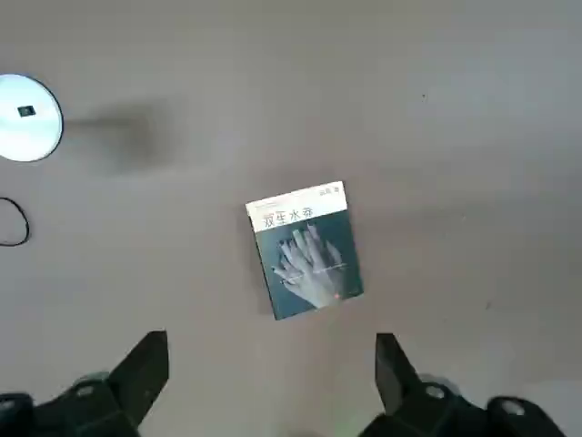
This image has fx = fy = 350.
Q1. will need to grip the book, how wide is it
(a) 6.5 inches
(b) 4.1 inches
A1. (a)

Q2. Estimate how far from the lens the book is.
(a) 50.5 inches
(b) 23.5 inches
A2. (b)

